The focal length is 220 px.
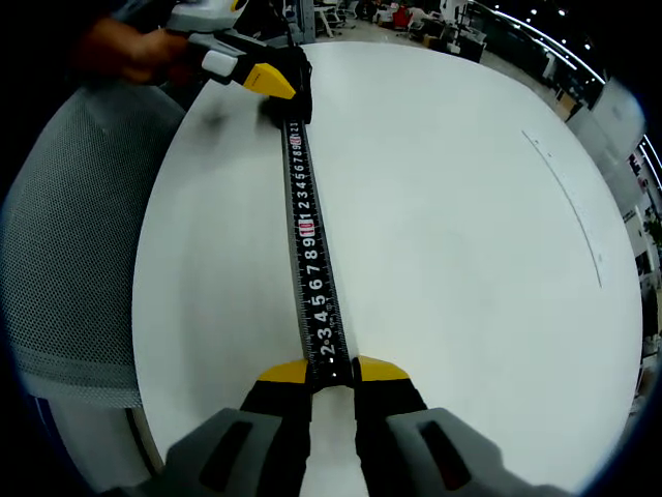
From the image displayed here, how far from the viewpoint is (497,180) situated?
0.183m

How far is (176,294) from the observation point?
14.4 cm

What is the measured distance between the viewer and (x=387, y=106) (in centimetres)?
22.7

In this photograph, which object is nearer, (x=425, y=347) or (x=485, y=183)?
(x=425, y=347)

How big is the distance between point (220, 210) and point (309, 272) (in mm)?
107

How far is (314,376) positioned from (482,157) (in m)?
0.274

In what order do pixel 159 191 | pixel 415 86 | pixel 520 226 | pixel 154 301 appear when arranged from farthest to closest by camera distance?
1. pixel 415 86
2. pixel 159 191
3. pixel 520 226
4. pixel 154 301

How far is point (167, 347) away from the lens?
12.8cm

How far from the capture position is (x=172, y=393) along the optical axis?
4.45 inches

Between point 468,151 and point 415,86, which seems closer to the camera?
point 468,151

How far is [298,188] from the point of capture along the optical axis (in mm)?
154

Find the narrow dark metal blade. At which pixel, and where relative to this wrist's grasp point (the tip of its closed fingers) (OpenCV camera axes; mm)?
(307,239), offset (-21, -72, 13)

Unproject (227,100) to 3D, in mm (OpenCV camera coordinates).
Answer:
(-172, -249, 254)

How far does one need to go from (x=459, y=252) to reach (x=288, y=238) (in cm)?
13.4

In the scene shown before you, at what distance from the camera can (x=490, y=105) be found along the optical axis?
10.26 inches

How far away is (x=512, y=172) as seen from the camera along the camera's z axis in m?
0.190

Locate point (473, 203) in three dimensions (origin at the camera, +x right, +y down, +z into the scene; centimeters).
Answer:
(13.0, -5.0, 17.1)

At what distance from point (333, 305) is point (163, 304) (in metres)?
0.145
